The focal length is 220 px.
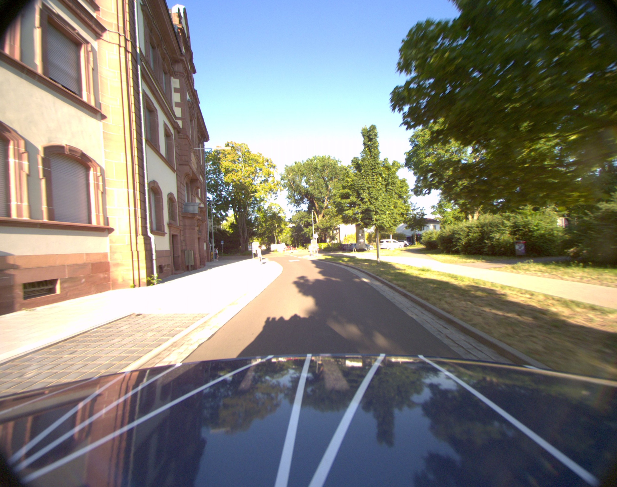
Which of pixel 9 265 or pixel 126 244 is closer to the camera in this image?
pixel 9 265

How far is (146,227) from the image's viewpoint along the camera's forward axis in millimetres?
9286

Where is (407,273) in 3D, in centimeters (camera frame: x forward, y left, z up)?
(1041, -470, -133)

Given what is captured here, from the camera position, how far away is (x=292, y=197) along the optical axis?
54371 mm

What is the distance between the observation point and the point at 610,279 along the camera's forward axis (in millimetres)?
6417

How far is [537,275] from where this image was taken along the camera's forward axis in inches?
313

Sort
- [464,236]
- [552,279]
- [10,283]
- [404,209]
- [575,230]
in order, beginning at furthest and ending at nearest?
[404,209] → [464,236] → [575,230] → [552,279] → [10,283]

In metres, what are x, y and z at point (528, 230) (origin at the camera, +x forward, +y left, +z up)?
(10.87, -10.98, 0.79)

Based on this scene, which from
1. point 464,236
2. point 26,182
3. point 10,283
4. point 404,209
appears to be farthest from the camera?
point 404,209

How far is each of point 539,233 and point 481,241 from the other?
10.1 ft

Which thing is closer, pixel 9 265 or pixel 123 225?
pixel 9 265

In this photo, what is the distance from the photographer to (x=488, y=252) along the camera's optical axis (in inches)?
499

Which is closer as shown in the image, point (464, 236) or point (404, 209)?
point (464, 236)

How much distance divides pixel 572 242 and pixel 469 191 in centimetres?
807

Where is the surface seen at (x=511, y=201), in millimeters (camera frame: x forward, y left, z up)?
(3576, -3336, 733)

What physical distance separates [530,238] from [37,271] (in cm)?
1949

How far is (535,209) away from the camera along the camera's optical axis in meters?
3.73

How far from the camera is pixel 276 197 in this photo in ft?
156

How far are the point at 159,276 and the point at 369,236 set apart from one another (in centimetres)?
4974

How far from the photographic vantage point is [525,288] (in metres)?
6.25

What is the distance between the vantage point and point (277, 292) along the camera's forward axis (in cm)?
782

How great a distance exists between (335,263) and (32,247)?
16.1m

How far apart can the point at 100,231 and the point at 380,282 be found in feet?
34.8
